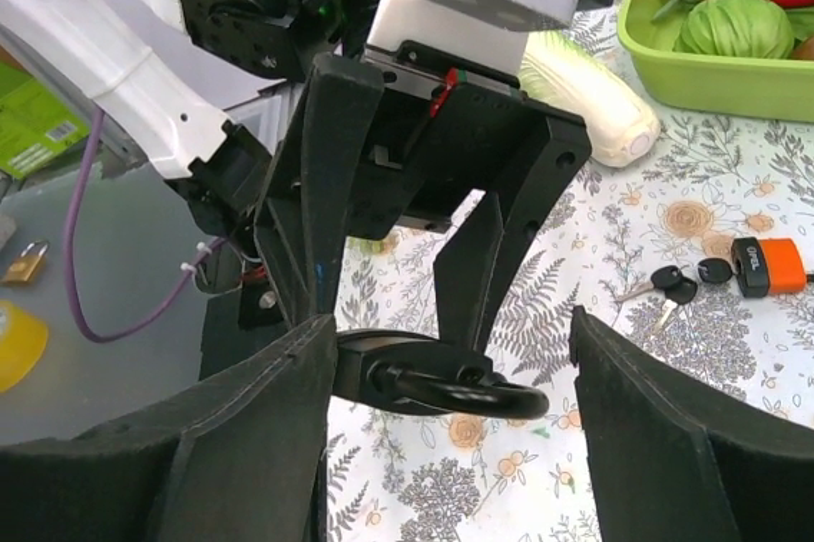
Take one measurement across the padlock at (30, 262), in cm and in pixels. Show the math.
Physical size ≈ 6.6 cm
Edges: (11, 284), (48, 243)
Size in the image = √((48 - 11)² + (284 - 243)²) = 55 px
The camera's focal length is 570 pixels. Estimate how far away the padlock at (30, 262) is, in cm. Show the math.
Distance = focal length · physical size / size in the image = 570 · 6.6 / 55 = 68.4 cm
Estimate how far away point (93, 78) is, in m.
0.413
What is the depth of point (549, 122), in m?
0.213
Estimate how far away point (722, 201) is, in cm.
47.9
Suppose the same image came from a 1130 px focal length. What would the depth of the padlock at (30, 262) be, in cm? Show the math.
Distance = focal length · physical size / size in the image = 1130 · 6.6 / 55 = 135.6 cm
